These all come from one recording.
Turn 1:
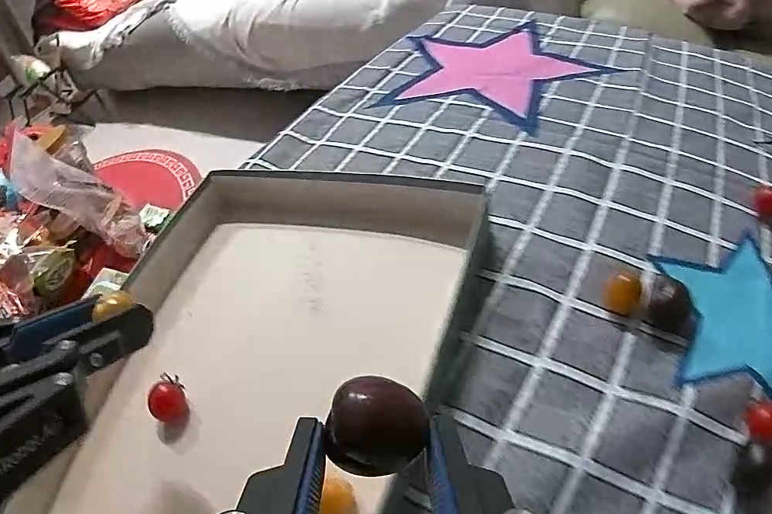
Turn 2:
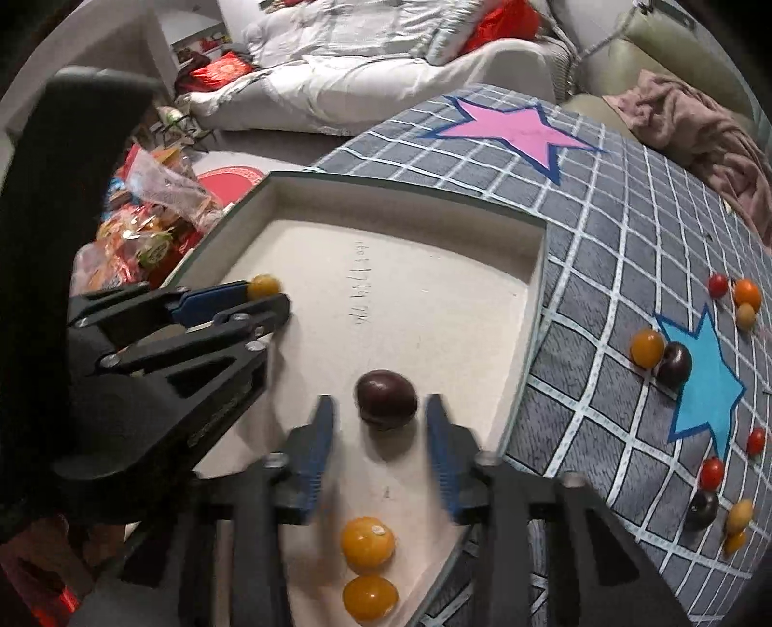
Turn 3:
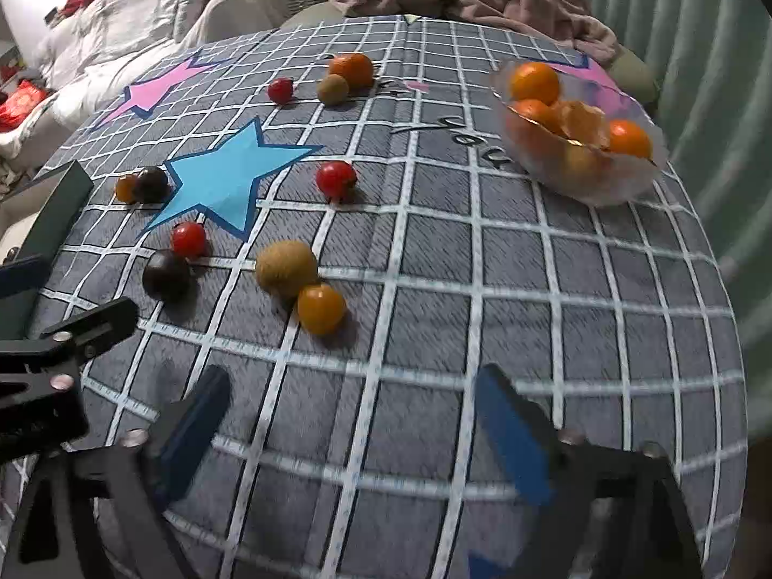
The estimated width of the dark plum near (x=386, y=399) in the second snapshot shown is 0.025 metres.
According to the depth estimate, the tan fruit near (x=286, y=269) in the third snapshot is 0.134 metres from the camera.
